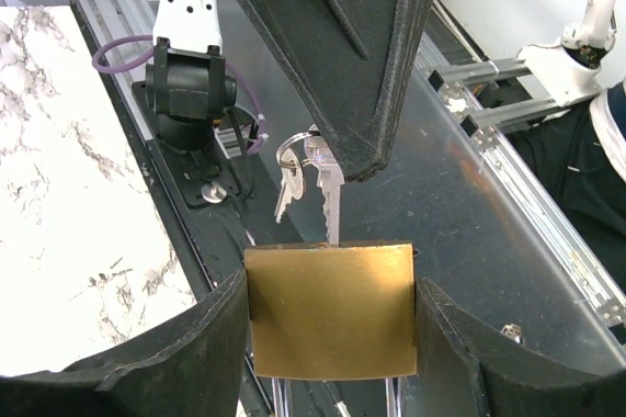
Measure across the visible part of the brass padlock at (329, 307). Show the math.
Real size ≈ 4.4 cm
Edges: (328, 245), (332, 379)
Size in the image = √((332 - 328)² + (379 - 245)²) = 134 px
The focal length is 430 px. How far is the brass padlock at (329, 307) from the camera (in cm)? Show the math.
Depth = focal length · real size / size in the image = 430 · 4.4 / 134 = 14.1 cm
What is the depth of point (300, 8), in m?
0.129
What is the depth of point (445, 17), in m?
2.550
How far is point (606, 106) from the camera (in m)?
0.835
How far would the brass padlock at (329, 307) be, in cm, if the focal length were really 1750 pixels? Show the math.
Depth = focal length · real size / size in the image = 1750 · 4.4 / 134 = 57.5 cm
